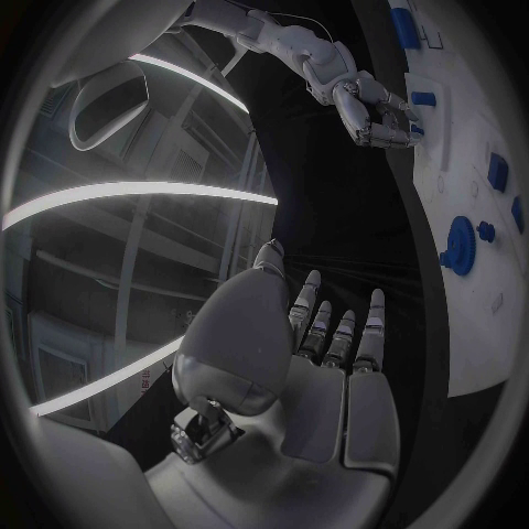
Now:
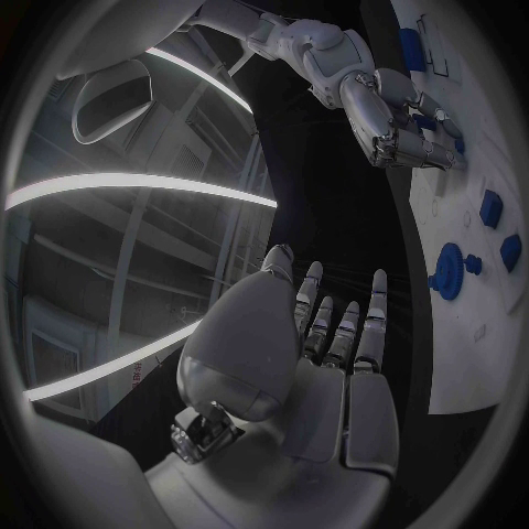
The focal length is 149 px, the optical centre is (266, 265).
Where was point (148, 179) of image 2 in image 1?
[147, 185]
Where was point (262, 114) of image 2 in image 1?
[258, 113]
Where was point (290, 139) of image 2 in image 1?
[287, 134]
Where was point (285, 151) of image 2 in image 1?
[283, 147]
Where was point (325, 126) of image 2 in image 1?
[322, 118]
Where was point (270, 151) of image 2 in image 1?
[268, 148]
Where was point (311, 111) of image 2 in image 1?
[307, 105]
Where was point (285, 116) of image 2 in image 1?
[281, 112]
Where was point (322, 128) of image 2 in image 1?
[319, 121]
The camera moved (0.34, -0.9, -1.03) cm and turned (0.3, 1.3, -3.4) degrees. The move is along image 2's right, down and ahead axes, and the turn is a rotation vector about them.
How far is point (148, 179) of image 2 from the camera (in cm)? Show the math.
In image 1: (147, 185)
Lens distortion: too large to triangulate
Depth by eye ≈ 99.5 cm
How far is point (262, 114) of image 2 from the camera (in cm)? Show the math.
In image 1: (258, 113)
Lens distortion: small
Corrected for the turn = (258, 113) rotated by (-0.3, -1.3, 3.4) degrees = (264, 114)
Parallax in x = 264 - 262 = 2 px, too small to triangulate
Depth by eye ≈ 128.5 cm
